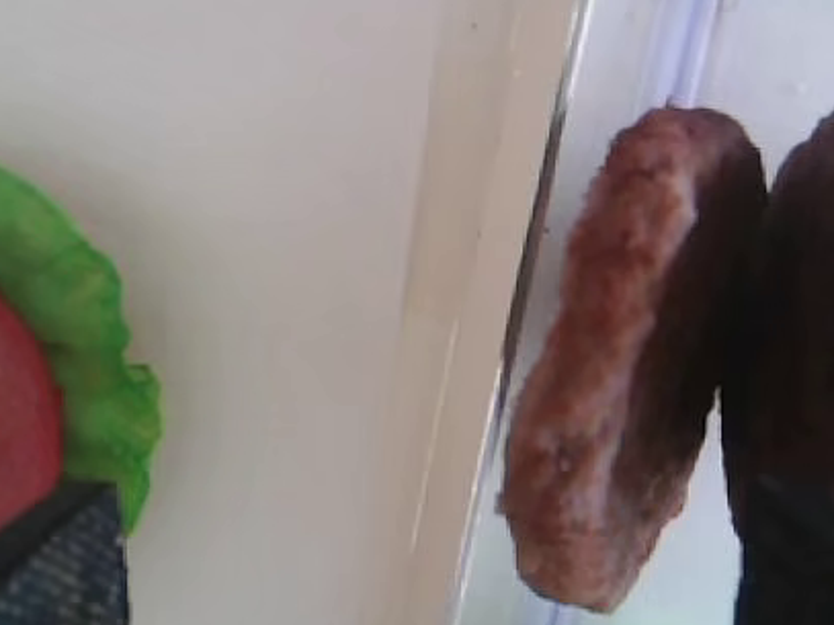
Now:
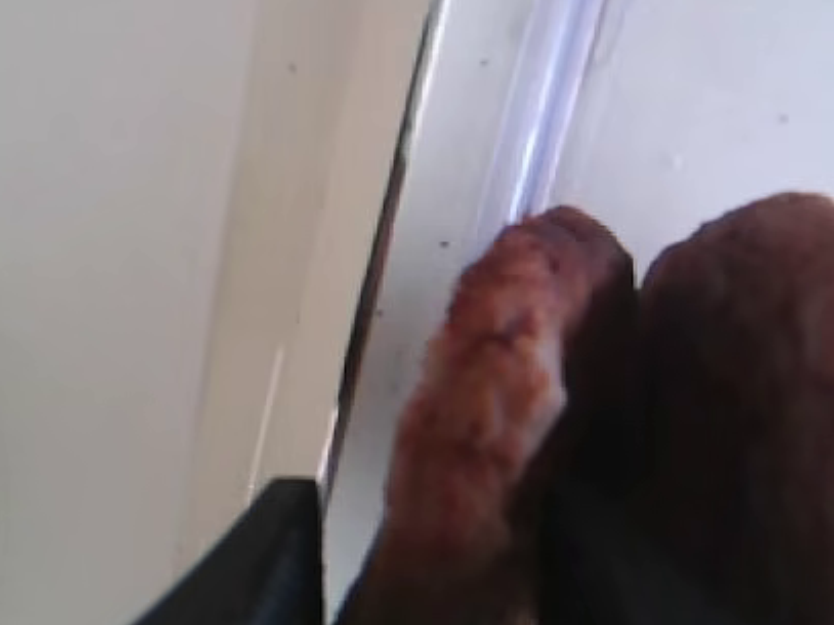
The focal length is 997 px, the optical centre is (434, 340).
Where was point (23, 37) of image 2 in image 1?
[270, 14]
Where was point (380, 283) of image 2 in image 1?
[546, 202]
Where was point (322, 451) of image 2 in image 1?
[500, 346]
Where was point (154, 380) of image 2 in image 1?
[366, 286]
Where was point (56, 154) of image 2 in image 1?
[293, 105]
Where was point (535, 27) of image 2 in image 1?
out of view
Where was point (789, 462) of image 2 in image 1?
out of view
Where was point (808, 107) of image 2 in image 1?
out of view
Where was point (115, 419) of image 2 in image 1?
[335, 319]
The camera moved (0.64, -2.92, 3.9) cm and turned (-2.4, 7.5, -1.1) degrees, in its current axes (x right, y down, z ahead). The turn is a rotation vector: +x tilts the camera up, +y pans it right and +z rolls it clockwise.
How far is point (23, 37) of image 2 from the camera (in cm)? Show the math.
Same point in image 1: (270, 14)
Lens distortion: small
Corrected for the turn = (270, 14) rotated by (2.4, -7.5, 1.1) degrees = (136, -48)
Disparity in x = 136 - 23 = 113 px
Pixels from centre = 136 - 434 = -298 px
Depth = (focal length × move right - pixels from centre × move ahead) / disparity = (997 × 0.64 - (-298) × 3.9) / 113 = (638.08 - (-1162.2)) / 113 = 1800.28 / 113 = 15.9 cm
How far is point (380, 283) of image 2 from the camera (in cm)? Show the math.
Same point in image 1: (546, 202)
Lens distortion: small
Corrected for the turn = (546, 202) rotated by (2.4, -7.5, 1.1) degrees = (418, 161)
Disparity in y = 161 - 283 = -122 px
Pixels from centre = 161 - 340 = -179 px
Depth = (focal length × move down - pixels from centre × move ahead) / disparity = (997 × (-2.92) - (-179) × 3.9) / (-122) = (-2911.24 - (-698.1)) / (-122) = -2213.14 / (-122) = 18.1 cm
